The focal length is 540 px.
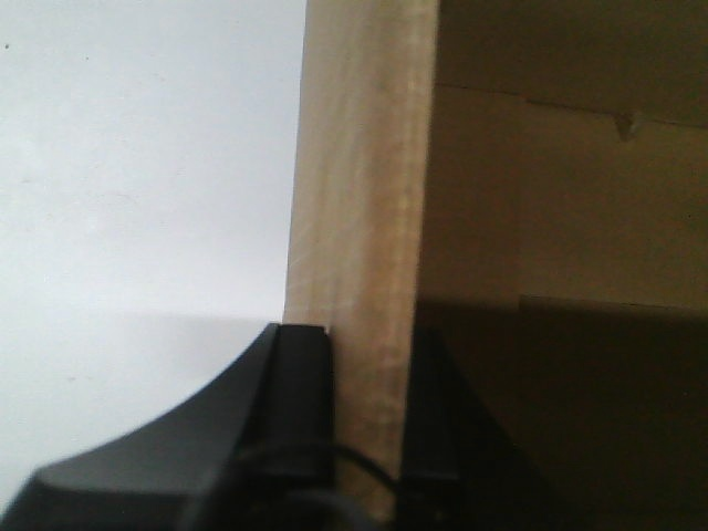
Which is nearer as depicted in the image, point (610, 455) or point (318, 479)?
point (318, 479)

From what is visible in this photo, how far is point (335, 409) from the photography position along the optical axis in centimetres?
8.8

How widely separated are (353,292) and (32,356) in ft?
1.04

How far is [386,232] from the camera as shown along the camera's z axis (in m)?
0.08

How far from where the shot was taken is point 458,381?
9.6 cm

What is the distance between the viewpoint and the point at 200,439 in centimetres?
7.0

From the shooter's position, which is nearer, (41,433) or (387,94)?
(387,94)

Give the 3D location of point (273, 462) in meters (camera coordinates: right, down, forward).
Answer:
(-0.009, 0.028, 0.069)

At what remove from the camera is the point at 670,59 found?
1.046 ft

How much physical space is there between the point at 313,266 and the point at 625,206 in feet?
1.04

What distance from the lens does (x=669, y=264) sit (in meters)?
0.39

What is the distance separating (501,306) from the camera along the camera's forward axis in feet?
1.18

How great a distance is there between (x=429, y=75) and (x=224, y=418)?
0.187 feet

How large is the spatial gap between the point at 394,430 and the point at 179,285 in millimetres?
316

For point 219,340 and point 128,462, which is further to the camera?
point 219,340

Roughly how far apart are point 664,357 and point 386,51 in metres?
0.37

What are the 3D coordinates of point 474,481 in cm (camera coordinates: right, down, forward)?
(1.7, 3.0, 6.8)

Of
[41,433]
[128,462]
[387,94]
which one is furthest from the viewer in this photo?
[41,433]

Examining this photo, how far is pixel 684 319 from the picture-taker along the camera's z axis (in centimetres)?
38.8

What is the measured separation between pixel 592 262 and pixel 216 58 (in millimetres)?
307

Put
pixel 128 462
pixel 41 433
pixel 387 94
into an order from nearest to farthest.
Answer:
pixel 128 462, pixel 387 94, pixel 41 433

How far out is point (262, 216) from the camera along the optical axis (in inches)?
15.33

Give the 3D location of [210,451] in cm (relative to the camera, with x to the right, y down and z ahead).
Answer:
(-1.6, 2.6, 6.6)
